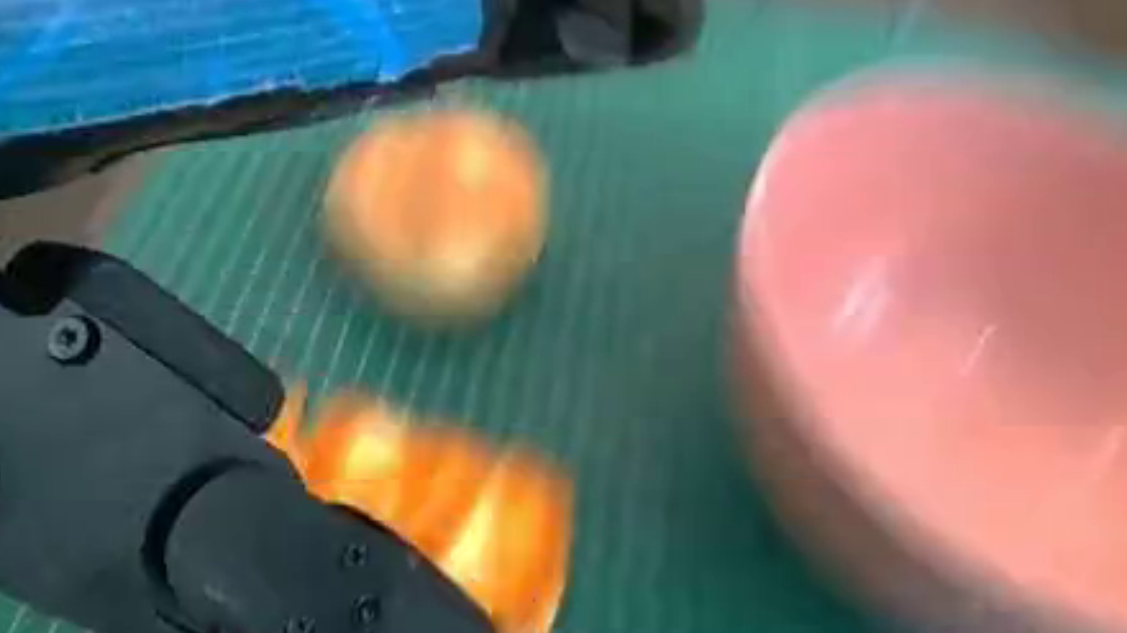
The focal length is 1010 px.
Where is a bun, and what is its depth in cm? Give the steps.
Position in the image: (434, 208)
Edge pixels: (321, 215), (549, 215)
Size in pixels = 549 − 321 = 228 px
Actual size ≈ 7.9 cm
Depth = focal length × actual size / size in pixels = 1010 × 7.9 / 228 = 35.0 cm
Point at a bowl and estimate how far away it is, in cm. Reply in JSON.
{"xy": [1030, 390], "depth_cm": 34.7}
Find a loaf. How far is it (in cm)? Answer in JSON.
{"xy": [444, 503], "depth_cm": 26.2}
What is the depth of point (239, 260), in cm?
35.9
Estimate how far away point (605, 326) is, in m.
0.361
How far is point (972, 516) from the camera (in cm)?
31.8
